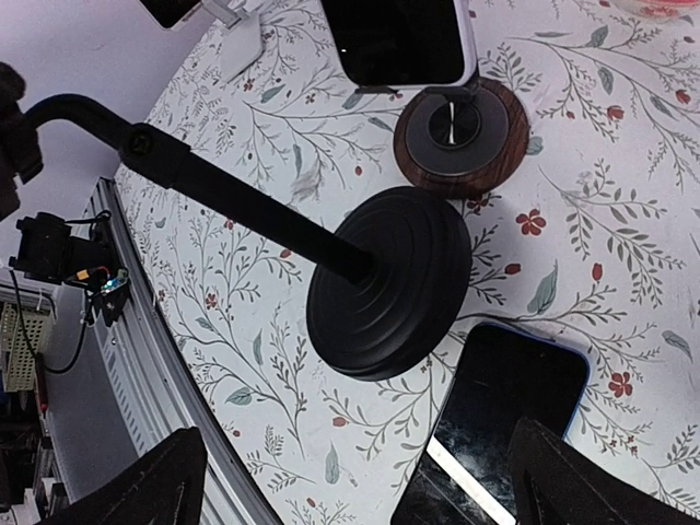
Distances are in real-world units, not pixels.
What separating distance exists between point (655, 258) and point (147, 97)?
0.72 meters

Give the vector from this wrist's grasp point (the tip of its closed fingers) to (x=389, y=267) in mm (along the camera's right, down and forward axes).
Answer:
(18, -49, 95)

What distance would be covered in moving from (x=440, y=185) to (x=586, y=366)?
136 mm

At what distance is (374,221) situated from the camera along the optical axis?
0.20 m

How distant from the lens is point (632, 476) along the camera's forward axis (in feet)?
0.44

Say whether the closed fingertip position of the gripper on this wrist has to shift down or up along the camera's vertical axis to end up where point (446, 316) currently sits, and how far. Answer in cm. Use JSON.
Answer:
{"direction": "up", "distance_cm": 2.6}

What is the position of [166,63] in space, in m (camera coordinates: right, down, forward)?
(-0.324, -0.345, 0.538)

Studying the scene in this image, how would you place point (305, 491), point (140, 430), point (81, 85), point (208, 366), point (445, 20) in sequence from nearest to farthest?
1. point (445, 20)
2. point (305, 491)
3. point (208, 366)
4. point (140, 430)
5. point (81, 85)

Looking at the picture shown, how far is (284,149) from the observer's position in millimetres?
316

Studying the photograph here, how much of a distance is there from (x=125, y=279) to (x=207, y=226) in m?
0.17

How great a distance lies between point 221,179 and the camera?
139 mm

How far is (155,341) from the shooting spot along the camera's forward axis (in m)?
0.36

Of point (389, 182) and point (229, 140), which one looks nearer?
point (389, 182)

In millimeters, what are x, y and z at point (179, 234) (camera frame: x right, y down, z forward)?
(-187, -28, 377)

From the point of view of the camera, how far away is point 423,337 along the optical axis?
0.557 feet

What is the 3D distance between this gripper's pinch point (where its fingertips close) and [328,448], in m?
0.16

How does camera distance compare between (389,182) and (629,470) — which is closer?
(629,470)

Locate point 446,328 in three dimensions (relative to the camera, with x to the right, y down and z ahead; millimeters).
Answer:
(45, 32, 170)

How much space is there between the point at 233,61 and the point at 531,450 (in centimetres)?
47.4

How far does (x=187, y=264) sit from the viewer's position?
1.174ft

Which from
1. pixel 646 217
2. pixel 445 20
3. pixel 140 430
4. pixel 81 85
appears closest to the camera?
pixel 445 20

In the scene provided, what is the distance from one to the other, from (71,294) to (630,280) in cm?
77.0

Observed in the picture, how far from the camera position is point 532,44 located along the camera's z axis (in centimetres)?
21.6

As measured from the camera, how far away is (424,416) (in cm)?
20.6

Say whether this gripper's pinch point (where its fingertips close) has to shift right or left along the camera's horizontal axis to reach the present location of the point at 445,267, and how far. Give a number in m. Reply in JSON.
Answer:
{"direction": "right", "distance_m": 0.042}

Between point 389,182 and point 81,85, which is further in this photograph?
point 81,85

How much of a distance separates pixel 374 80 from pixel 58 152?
0.63 metres
